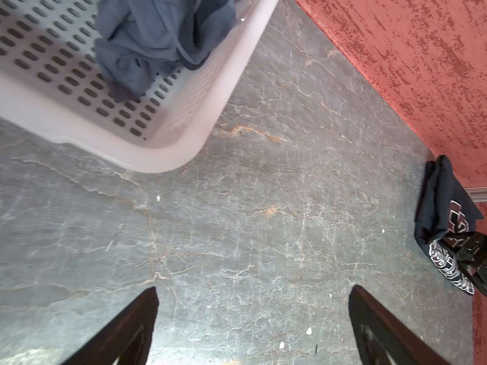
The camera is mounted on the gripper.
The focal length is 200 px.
For a person standing where the camera is and facing the same way, which hand, left or right, is nearer to the white perforated basket @ (31, 71)?
A) right B) left
=> B
Suppose a sheet of paper hides the photo's left half. Would most of the white perforated basket @ (31, 71) be hidden?
A) yes B) no
=> A
If one arm comes in from the left edge of the photo and another from the right, which arm is farther from the grey cloth @ (161, 36), left or right?
A) right B) left
=> A
